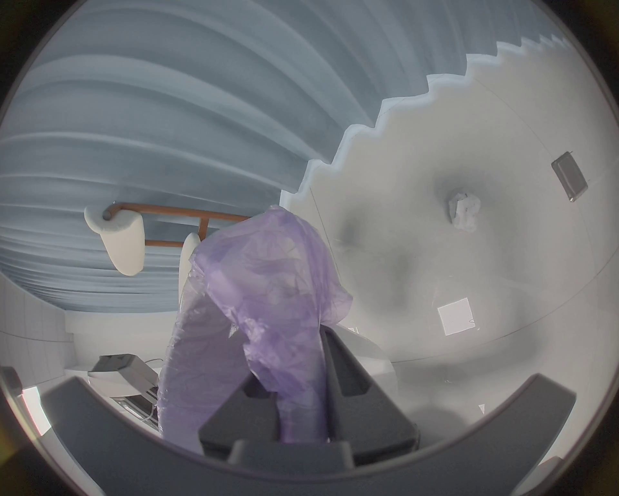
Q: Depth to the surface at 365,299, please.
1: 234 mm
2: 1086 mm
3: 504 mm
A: 3
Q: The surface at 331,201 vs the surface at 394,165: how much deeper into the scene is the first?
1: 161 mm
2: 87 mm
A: 1
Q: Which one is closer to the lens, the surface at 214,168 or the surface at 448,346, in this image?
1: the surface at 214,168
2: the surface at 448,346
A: 2
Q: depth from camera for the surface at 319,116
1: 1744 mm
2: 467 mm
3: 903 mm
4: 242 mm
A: 2
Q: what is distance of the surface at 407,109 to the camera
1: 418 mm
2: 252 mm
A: 1
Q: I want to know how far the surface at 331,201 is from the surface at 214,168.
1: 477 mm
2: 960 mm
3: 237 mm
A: 1
